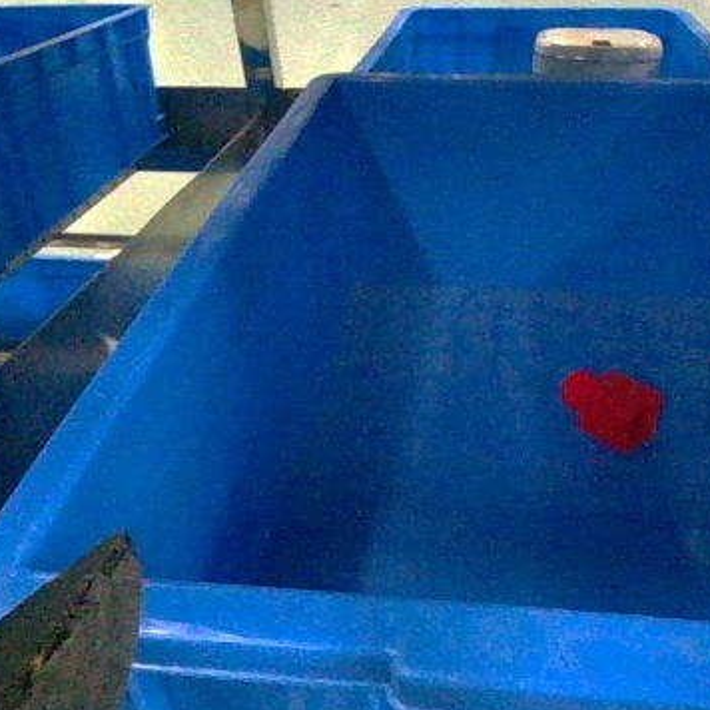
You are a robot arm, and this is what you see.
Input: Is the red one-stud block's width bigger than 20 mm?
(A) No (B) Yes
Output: B
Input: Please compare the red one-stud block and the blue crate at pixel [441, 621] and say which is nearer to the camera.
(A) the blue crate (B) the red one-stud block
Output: A
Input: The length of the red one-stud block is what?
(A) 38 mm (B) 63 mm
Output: B
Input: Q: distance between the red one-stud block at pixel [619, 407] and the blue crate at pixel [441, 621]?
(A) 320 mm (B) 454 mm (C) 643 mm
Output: A
